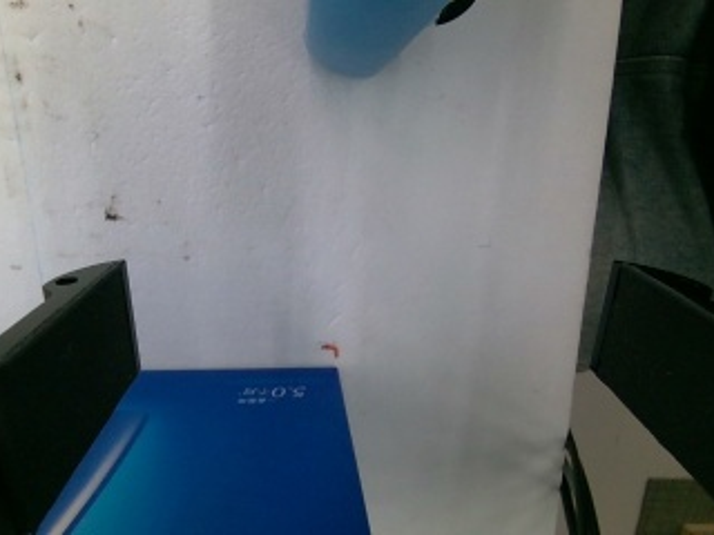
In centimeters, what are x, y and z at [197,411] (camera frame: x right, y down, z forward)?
(-7.4, 6.7, 22.0)

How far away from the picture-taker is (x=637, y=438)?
1056 mm

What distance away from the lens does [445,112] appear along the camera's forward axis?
0.808 ft

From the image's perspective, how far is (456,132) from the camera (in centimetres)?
25.0

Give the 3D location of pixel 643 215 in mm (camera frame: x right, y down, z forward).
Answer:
(192, -35, 339)

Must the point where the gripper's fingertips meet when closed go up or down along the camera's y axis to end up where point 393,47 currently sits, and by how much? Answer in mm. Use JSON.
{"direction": "up", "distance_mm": 109}

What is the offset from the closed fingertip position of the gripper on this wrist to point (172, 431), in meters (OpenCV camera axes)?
(-0.081, 0.064, 0.090)

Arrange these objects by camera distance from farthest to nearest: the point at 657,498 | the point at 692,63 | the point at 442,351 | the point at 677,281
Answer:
the point at 657,498 → the point at 692,63 → the point at 442,351 → the point at 677,281

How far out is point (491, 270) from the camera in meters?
0.270

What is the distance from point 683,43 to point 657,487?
109.4 cm

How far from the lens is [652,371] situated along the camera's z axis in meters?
0.089

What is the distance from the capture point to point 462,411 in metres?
0.288

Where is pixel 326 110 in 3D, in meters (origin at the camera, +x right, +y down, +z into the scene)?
(-0.015, -0.077, 0.238)

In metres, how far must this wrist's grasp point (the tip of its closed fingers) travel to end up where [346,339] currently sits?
0.157

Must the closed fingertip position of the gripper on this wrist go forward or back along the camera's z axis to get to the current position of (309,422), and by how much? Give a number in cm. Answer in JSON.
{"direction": "forward", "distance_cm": 10.1}

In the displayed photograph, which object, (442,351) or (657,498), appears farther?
(657,498)

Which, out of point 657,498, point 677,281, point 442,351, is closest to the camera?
point 677,281

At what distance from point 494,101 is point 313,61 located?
0.303ft

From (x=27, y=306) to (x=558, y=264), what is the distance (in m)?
0.285

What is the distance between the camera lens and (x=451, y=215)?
0.259 m

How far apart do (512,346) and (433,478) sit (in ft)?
0.306

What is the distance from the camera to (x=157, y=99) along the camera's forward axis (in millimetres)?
225

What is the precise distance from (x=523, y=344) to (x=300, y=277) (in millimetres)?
133

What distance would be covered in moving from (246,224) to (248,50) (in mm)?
83

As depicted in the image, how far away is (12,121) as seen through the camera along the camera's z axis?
0.717 ft

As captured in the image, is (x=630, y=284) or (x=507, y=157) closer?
(x=630, y=284)

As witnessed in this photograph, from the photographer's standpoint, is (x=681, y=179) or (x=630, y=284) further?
(x=681, y=179)
